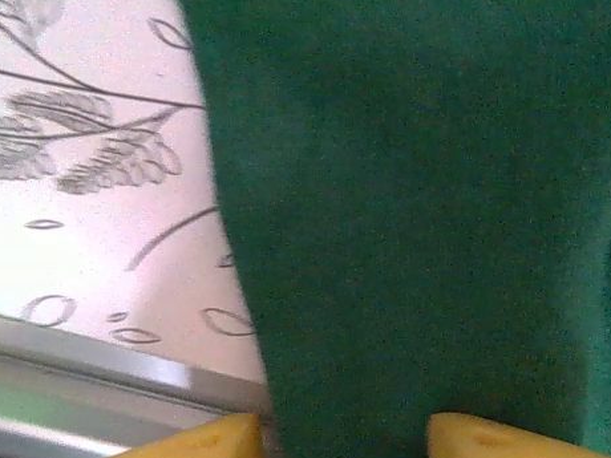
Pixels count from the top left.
(1) What's the 3D distance the spot at pixel (x=36, y=279) to the spot at pixel (x=292, y=110)?
(A) 9.6 centimeters (B) 5.1 centimeters (C) 17.8 centimeters
Solution: (B)
(2) Compute the depth of the spot at pixel (x=457, y=207) in camera coordinates.
(A) 2.3 centimeters (B) 13.7 centimeters (C) 7.6 centimeters (D) 4.2 centimeters
Solution: (C)
(3) What's the distance from my viewpoint to the spot at pixel (x=36, y=279)?
(A) 15.9 centimeters (B) 4.9 centimeters (C) 8.8 centimeters
Solution: (C)
(4) Depth reading at the spot at pixel (x=292, y=110)?
(A) 7.5 centimeters (B) 3.8 centimeters (C) 1.9 centimeters
Solution: (A)
(5) How far is the spot at pixel (x=73, y=195) from where the picture was taken?
(A) 4.0 centimeters (B) 8.3 centimeters
Solution: (B)
(6) How far back from the lens is the spot at pixel (x=280, y=382)?
(A) 5.8 centimeters (B) 3.8 centimeters (C) 8.7 centimeters
Solution: (C)
(7) how far apart the spot at pixel (x=55, y=319) and the spot at pixel (x=457, y=207)
(A) 3.8 centimeters (B) 6.9 centimeters
Solution: (B)
